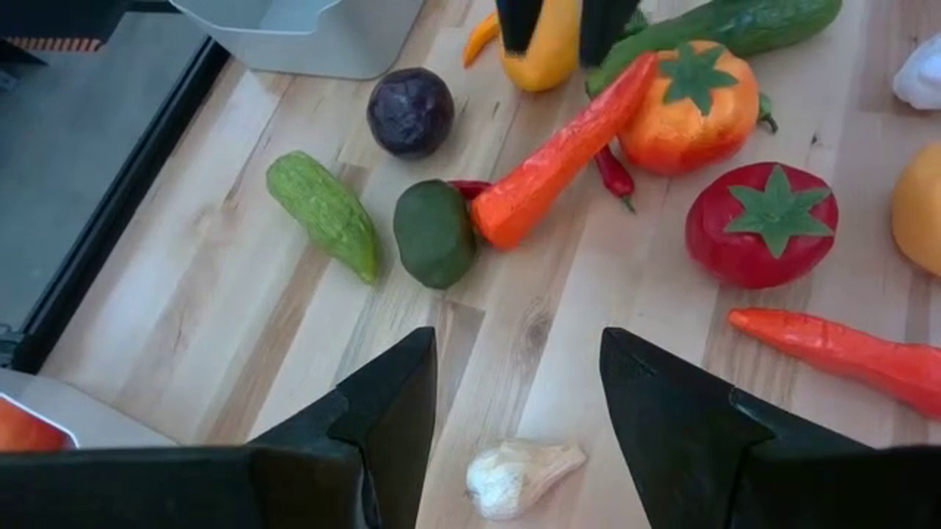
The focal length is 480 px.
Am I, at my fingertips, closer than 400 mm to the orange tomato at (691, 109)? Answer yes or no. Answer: yes
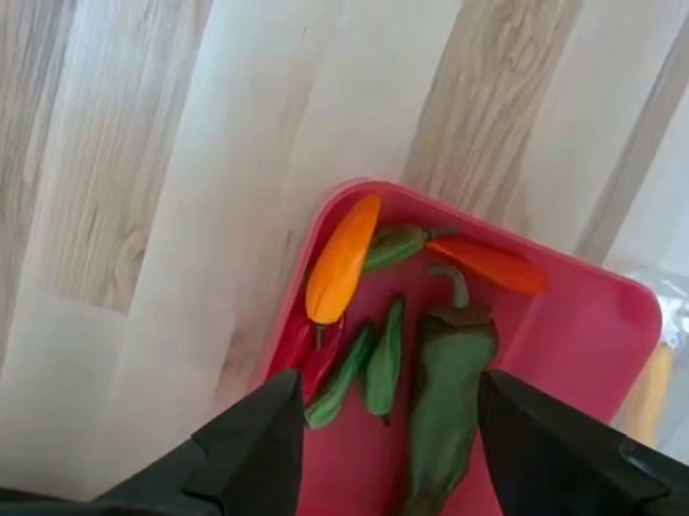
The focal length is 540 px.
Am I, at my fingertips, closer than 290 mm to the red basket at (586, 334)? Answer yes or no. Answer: yes
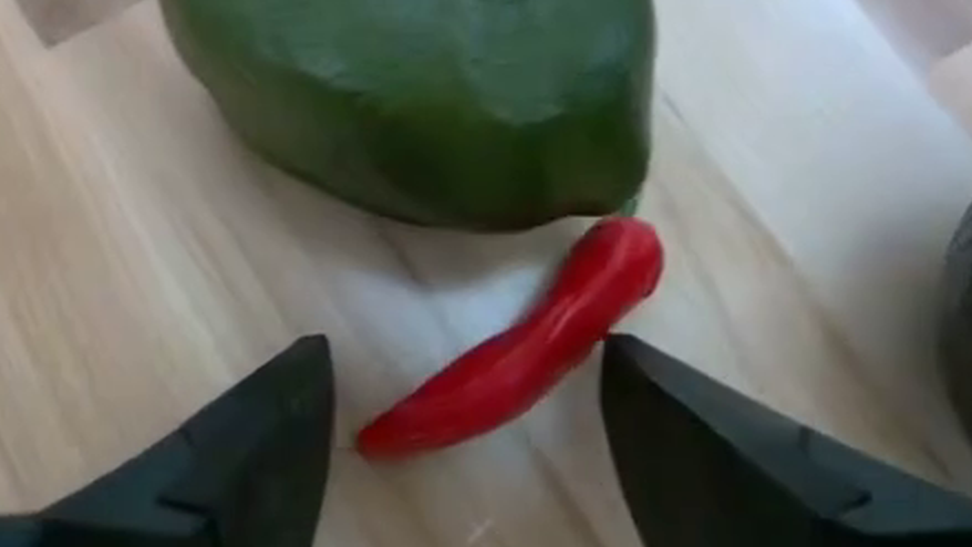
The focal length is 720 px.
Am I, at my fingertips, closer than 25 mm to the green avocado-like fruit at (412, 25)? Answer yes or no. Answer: no
